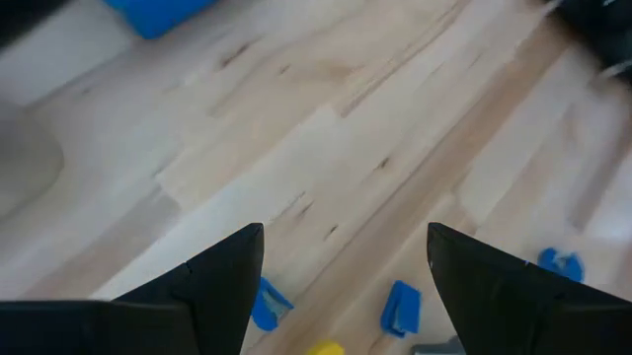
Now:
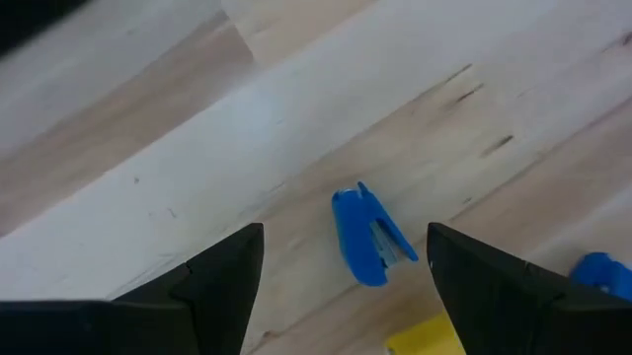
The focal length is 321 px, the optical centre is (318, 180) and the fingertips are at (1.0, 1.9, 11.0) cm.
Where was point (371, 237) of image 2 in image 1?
[265, 301]
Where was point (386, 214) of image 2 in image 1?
[272, 286]
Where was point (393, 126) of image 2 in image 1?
[269, 233]
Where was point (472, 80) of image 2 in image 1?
[308, 199]
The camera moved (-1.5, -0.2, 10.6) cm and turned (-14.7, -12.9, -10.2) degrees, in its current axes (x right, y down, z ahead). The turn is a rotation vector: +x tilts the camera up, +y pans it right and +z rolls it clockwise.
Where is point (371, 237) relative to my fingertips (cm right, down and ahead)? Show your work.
Match in image 1: (265, 301)
Lens distortion: small
Corrected for the turn = (265, 301) rotated by (14.7, 12.9, 10.2) degrees = (327, 208)
Shift in x = 327 - 371 = -44 px
Pixels from centre = 327 - 318 = 9 px
Depth = (focal length * move right - pixels from centre * move ahead) / shift = (321 * (-1.5) - 9 * 10.6) / (-44) = (-481.5 - 95.4) / (-44) = -576.9 / (-44) = 13.1 cm
Right of the camera = (x - centre x) * depth / focal length = (371 - 318) * 13.1 / 321 = 2.2 cm
Down from the camera = (y - centre y) * depth / focal length = (237 - 180) * 13.1 / 321 = 2.3 cm
From the fingertips = (right, down, depth) - fingertips = (2.2, 2.3, 13.1) - (1.0, 1.9, 11.0) = (1.2, 0.4, 2.1) cm
Between the fingers? no
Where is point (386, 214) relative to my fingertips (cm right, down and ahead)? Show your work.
Match in image 1: (272, 286)
Lens distortion: small
Corrected for the turn = (272, 286) rotated by (14.7, 12.9, 10.2) degrees = (335, 197)
Shift in x = 335 - 386 = -51 px
Pixels from centre = 335 - 318 = 17 px
Depth = (focal length * move right - pixels from centre * move ahead) / shift = (321 * (-1.5) - 17 * 10.6) / (-51) = (-481.5 - 180.2) / (-51) = -661.7 / (-51) = 13.0 cm
Right of the camera = (x - centre x) * depth / focal length = (386 - 318) * 13.0 / 321 = 2.8 cm
Down from the camera = (y - centre y) * depth / focal length = (214 - 180) * 13.0 / 321 = 1.4 cm
From the fingertips = (right, down, depth) - fingertips = (2.8, 1.4, 13.0) - (1.0, 1.9, 11.0) = (1.8, -0.5, 2.0) cm
Between the fingers? no
